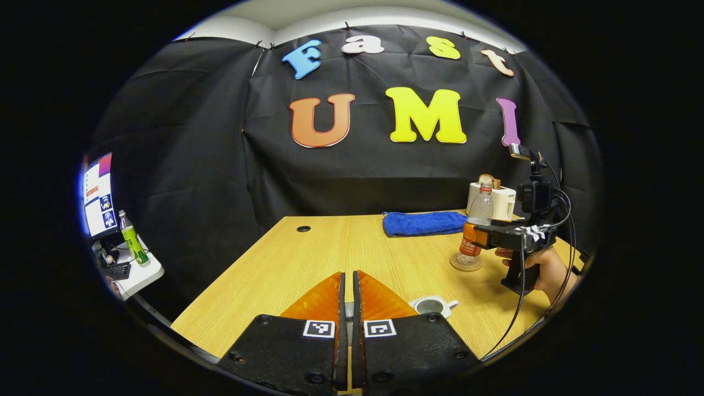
* **the wooden table @ (330,252) distance to camera:** 46.4 centimeters
* **the coaster @ (465,262) range from camera:** 34.0 centimeters
* **viewer distance to the blue towel @ (423,223):** 57.0 centimeters
* **camera-to-teapot @ (432,305) distance:** 19.5 centimeters
* **d(the wooden table @ (330,252), the coaster @ (465,262)):** 35.8 centimeters
* **point-to-point distance the point at (358,178)–the blue towel @ (423,223):** 33.0 centimeters
* **depth at the bottle @ (477,220):** 31.1 centimeters
* **camera range to the point at (293,236):** 56.7 centimeters
